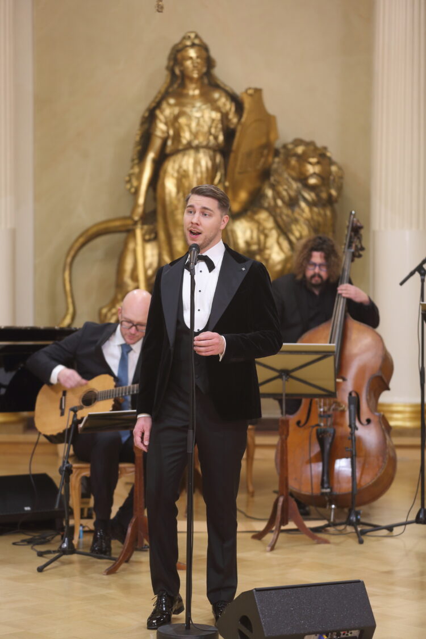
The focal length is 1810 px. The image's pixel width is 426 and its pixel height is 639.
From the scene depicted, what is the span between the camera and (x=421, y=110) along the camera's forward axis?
17.4m

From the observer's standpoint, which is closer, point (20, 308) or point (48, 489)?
point (48, 489)

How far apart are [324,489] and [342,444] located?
283 mm

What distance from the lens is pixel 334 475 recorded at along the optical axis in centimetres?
1052

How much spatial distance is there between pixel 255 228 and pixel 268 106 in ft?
6.15

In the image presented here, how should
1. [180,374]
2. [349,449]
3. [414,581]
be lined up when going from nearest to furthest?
[180,374] → [414,581] → [349,449]

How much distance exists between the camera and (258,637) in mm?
5539

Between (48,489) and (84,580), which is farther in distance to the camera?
(48,489)

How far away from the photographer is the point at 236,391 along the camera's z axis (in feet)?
22.6

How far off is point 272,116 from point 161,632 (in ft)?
38.2

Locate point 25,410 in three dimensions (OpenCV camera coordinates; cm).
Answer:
(-113, 55, 1095)

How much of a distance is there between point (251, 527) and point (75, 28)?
9080 millimetres

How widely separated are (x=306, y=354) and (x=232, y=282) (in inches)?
113

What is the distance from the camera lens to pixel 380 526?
1066cm

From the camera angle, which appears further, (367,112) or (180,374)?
(367,112)

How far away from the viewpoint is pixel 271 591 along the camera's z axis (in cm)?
566

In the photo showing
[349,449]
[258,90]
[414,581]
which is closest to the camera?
[414,581]

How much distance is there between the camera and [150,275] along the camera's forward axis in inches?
693

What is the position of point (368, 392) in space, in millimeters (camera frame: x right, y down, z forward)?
(917, 428, 10633)

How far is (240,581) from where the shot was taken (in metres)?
8.40

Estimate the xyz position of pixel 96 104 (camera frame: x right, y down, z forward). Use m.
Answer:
(-1.21, -2.24, 18.80)

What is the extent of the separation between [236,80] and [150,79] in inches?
35.9

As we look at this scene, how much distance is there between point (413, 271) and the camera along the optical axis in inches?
396
